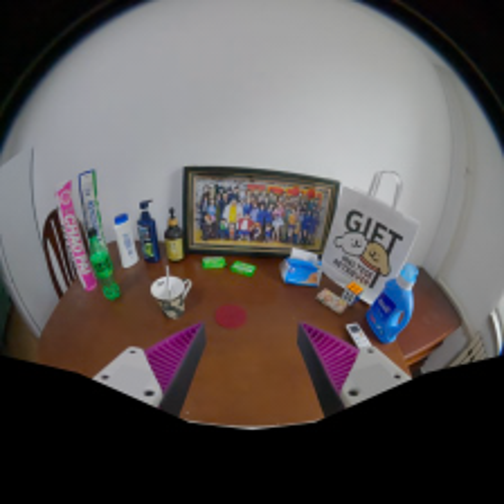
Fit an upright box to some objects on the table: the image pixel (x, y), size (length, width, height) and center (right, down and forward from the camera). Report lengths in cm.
1. white patterned mug: [169, 295], [10.0, 9.8, 9.3], [-22.5, 13.1, 51.6] cm

